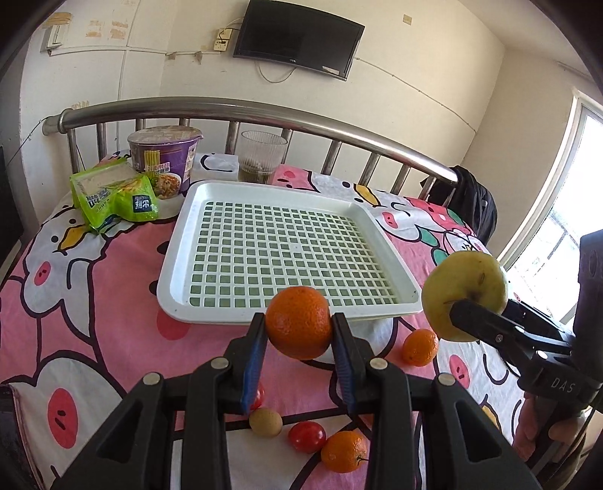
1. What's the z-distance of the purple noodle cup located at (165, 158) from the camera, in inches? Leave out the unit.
11.3
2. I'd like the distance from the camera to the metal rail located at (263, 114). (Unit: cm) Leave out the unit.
49.6
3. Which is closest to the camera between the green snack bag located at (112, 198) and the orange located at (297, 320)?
orange
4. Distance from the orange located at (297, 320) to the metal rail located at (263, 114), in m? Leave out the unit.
0.563
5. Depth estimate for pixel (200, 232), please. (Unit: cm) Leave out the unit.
29.0
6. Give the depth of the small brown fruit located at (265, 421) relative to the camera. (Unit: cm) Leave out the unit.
14.4
